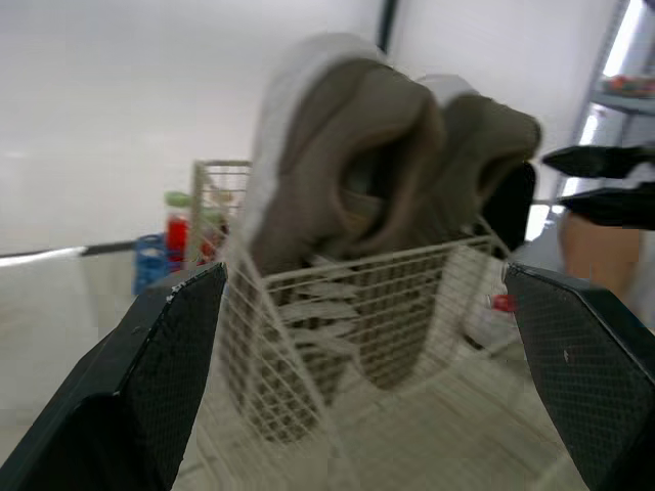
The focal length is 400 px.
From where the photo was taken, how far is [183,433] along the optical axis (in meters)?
0.07

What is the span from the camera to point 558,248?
90.8 cm

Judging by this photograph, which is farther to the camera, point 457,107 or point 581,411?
point 457,107

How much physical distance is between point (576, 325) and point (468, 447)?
1.145 feet

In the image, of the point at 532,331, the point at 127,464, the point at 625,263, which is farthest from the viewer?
the point at 625,263

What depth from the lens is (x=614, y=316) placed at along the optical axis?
6.9cm

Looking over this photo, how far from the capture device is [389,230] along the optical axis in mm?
241

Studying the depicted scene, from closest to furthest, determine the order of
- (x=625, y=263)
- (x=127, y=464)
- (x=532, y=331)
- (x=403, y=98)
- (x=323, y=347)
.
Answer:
(x=127, y=464), (x=532, y=331), (x=403, y=98), (x=323, y=347), (x=625, y=263)

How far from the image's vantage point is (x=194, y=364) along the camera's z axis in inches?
3.14

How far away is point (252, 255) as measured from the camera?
232 millimetres

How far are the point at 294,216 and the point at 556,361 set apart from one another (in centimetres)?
15.3

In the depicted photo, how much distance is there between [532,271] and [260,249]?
0.16 meters

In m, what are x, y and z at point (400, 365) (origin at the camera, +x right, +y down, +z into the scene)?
(0.064, 0.112, 0.372)

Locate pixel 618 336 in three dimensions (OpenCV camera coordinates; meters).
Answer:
(0.046, 0.015, 0.065)

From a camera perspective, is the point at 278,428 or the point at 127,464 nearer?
the point at 127,464

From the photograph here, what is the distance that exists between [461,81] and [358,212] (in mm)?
155

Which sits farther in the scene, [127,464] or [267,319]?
[267,319]

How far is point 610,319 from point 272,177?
0.18 metres

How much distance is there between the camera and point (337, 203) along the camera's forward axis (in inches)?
8.05

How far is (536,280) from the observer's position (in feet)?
0.29

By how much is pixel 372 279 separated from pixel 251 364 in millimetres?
97

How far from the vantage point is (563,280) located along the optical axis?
0.08 m

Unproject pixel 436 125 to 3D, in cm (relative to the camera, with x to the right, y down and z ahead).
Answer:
(5.4, -6.0, 20.7)
